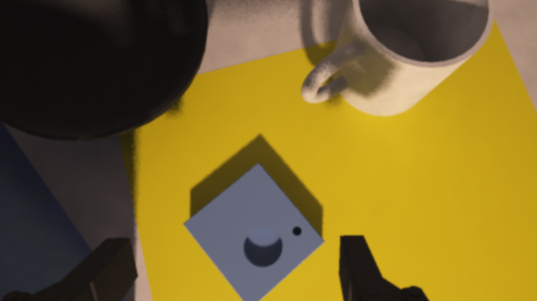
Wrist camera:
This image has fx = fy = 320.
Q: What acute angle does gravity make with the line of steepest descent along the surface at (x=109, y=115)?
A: 51 deg.
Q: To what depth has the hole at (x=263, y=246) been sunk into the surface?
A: 0.3 inches.
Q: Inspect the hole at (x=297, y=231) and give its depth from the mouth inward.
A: 0.3 inches.
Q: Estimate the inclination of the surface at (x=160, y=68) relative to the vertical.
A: 88 deg.
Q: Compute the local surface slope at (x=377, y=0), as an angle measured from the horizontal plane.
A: 90 deg.
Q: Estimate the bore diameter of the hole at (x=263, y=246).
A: 1.0 inches.
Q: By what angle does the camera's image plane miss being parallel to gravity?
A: 78 deg.
